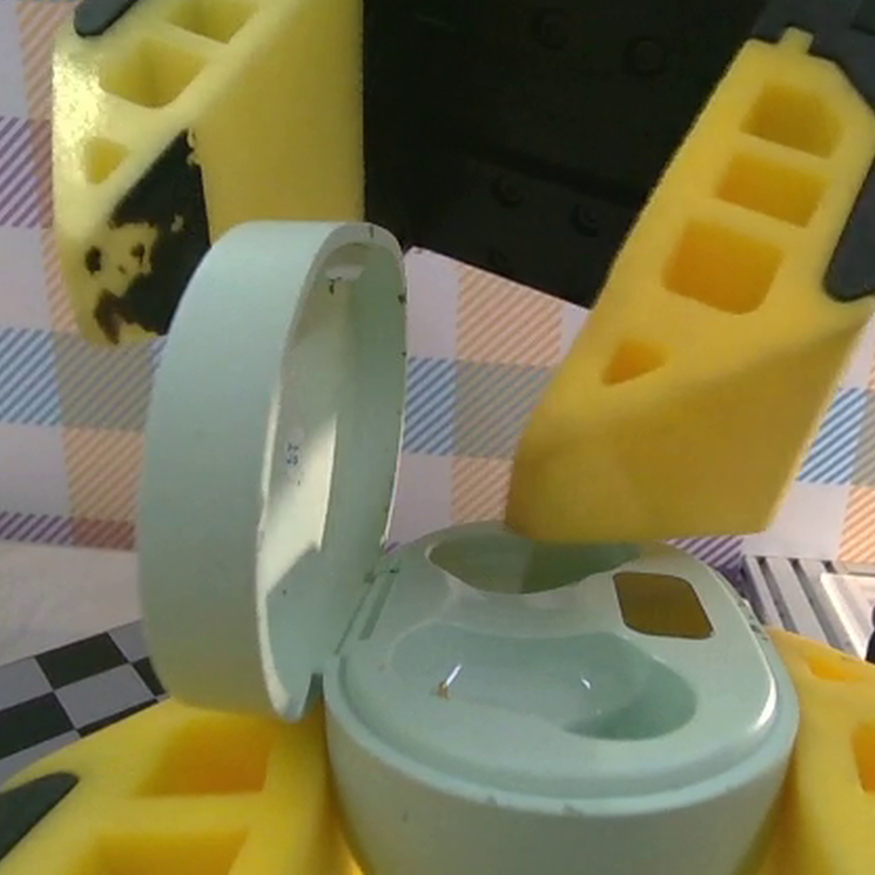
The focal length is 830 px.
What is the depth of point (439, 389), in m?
0.71
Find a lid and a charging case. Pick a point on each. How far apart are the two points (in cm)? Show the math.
Lid: pixel (263, 309), depth: about 5.3 cm
Charging case: pixel (464, 750), depth: about 5.4 cm
Difference in the image plane: about 3.2 cm
Depth difference = 5.4 - 5.3 = 0.1 cm
Straight-line distance = sqrt(difference in the image plane^2 + depth difference^2) = sqrt(3.2^2 + 0.1^2) = 3.2 cm
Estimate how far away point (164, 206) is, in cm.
9.4
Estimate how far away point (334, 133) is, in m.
0.12
